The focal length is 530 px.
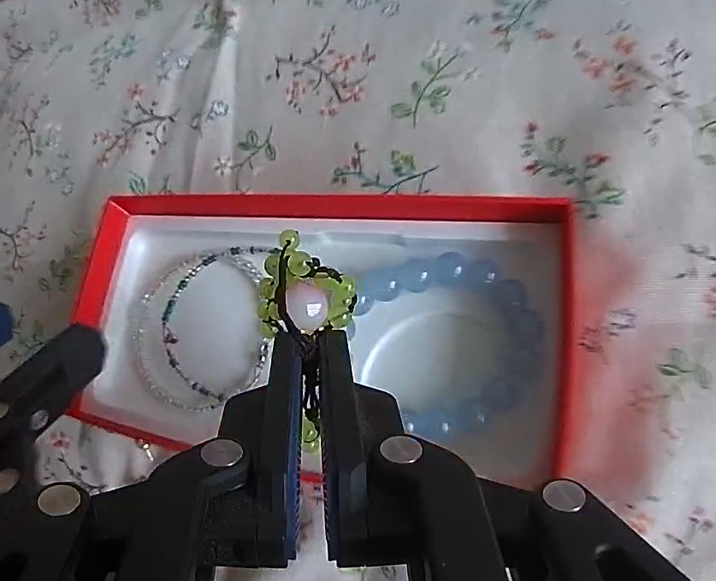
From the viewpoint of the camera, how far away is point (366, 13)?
25.1cm

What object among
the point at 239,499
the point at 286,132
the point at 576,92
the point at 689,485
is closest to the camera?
the point at 239,499

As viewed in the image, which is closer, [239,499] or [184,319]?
[239,499]

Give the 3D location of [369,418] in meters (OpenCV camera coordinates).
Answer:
(0.002, 0.023, 0.092)

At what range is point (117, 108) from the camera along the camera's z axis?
0.910 feet

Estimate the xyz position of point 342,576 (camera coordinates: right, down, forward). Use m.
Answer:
(-0.004, 0.117, 0.192)

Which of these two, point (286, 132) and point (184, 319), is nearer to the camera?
point (184, 319)

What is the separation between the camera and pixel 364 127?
9.34 inches

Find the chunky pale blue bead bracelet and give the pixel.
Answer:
(487, 347)

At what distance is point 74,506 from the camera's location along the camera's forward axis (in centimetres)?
6.3

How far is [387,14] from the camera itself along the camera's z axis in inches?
9.71

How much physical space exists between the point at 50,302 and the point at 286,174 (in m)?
0.150

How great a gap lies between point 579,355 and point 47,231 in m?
0.287

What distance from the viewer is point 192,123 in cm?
26.1

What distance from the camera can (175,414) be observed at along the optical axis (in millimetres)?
187

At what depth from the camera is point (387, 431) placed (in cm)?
8.9

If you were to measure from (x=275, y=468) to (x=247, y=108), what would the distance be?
0.723 feet

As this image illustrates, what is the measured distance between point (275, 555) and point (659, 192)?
7.81 inches
